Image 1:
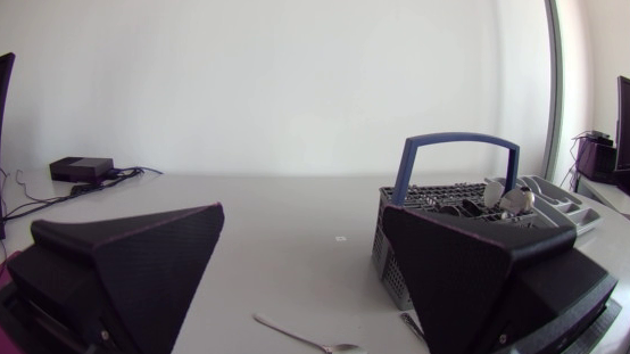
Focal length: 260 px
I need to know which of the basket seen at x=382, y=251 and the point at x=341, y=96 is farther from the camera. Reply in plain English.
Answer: Between the point at x=341, y=96 and the basket seen at x=382, y=251, the one that lies farther from the camera is the point at x=341, y=96.
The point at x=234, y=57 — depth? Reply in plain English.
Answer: Seen from the camera, the point at x=234, y=57 lies at a depth of 0.688 metres.
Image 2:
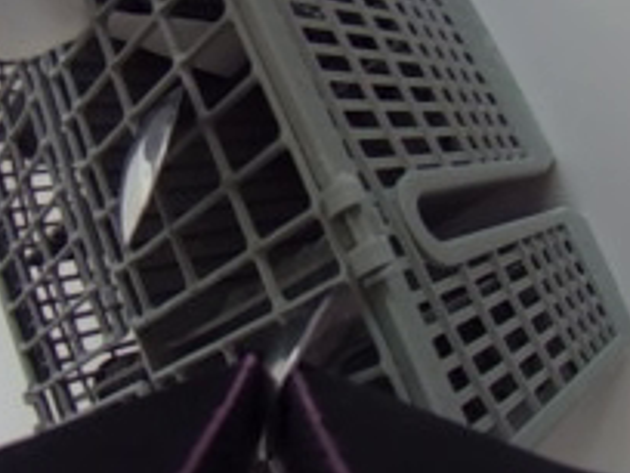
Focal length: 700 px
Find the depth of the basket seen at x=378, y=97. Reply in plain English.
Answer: The depth of the basket seen at x=378, y=97 is 0.160 metres.
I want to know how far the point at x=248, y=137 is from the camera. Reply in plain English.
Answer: The distance between the lens and the point at x=248, y=137 is 0.143 metres.
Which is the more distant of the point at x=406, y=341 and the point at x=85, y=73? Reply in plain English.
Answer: Of the point at x=406, y=341 and the point at x=85, y=73, the more distant from the viewpoint is the point at x=85, y=73.
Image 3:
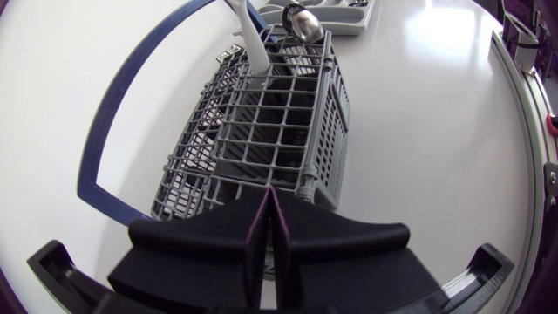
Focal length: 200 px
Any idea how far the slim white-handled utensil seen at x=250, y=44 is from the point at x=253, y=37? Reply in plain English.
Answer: The distance of the slim white-handled utensil seen at x=250, y=44 from the point at x=253, y=37 is about 0.007 metres.
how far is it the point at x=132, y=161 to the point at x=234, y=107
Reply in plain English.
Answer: A string stretched from the point at x=132, y=161 to the point at x=234, y=107 would measure 0.588 metres.
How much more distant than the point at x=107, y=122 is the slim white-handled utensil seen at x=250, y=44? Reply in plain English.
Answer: The slim white-handled utensil seen at x=250, y=44 is more remote from the camera than the point at x=107, y=122 by 0.080 metres.
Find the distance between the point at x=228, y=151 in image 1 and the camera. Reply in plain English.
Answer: The distance from the camera to the point at x=228, y=151 in image 1 is 0.775 metres.
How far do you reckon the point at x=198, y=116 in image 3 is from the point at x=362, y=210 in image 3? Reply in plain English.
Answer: The point at x=198, y=116 in image 3 and the point at x=362, y=210 in image 3 are 0.199 metres apart.
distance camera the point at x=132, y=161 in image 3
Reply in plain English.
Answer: As far as I can tell, the point at x=132, y=161 in image 3 is 0.542 metres from the camera.
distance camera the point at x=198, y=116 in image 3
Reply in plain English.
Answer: The photo places the point at x=198, y=116 in image 3 at a depth of 0.195 metres.
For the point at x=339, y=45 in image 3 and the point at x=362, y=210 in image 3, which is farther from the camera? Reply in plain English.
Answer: Comparing the point at x=339, y=45 in image 3 with the point at x=362, y=210 in image 3, the object at greater depth is the point at x=339, y=45 in image 3.
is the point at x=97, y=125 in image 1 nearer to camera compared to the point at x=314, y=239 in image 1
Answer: Nope
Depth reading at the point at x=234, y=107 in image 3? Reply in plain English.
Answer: From where the picture was taken, the point at x=234, y=107 in image 3 is about 0.156 metres away.
